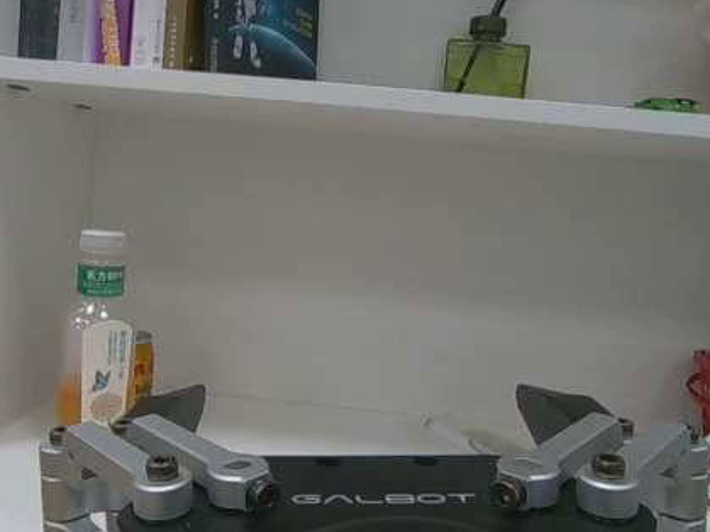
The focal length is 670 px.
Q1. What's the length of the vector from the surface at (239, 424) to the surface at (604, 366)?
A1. Roughly 41.9 centimetres.

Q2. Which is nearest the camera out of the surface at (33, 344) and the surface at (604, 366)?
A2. The surface at (33, 344).

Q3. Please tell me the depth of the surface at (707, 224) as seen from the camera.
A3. Roughly 76.3 centimetres.

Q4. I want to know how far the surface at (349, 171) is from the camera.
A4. Roughly 76.2 centimetres.

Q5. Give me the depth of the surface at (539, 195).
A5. Roughly 76.2 centimetres.

